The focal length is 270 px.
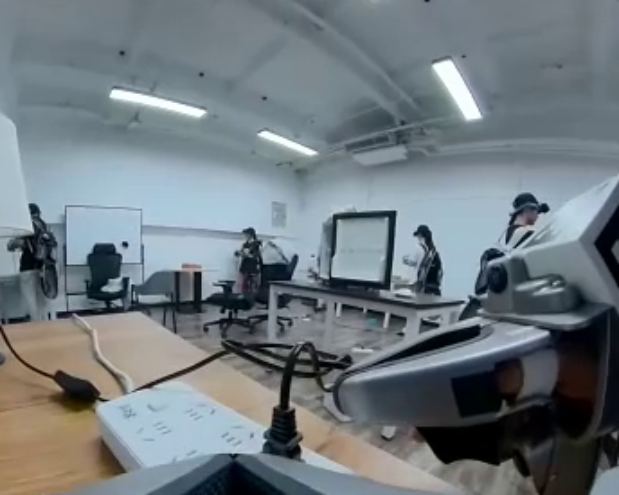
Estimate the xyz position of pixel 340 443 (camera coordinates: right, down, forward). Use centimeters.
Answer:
(3.6, 16.5, 19.9)

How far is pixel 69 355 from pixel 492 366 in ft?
1.58

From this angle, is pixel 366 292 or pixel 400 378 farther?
pixel 366 292

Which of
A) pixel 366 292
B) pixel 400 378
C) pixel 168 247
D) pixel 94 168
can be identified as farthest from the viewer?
pixel 168 247

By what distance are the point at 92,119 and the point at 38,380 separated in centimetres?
465.4

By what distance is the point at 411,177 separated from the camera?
197.16 inches

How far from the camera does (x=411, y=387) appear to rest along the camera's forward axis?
0.11 meters

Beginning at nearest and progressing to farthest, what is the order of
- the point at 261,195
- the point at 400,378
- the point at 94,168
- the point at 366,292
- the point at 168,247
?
the point at 400,378 < the point at 366,292 < the point at 94,168 < the point at 168,247 < the point at 261,195

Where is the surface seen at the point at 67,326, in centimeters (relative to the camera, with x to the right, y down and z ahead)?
(-51.2, 14.4, 41.8)

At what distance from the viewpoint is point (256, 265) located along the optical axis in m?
3.33

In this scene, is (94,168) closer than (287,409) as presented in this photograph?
No

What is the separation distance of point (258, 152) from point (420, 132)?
9.413ft

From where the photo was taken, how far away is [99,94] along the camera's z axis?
2908mm

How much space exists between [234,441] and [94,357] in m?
0.32

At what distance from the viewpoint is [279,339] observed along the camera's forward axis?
10.102ft

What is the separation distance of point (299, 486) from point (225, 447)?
105 mm

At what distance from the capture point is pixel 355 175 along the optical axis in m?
5.69

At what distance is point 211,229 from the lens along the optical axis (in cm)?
472.5

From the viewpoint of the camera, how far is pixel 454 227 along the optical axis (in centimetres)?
442.7

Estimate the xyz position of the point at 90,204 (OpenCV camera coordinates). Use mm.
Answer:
(-3040, -806, 3197)

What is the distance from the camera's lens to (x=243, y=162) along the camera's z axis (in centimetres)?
531.8

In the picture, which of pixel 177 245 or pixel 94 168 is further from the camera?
pixel 177 245

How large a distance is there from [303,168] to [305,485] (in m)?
6.56
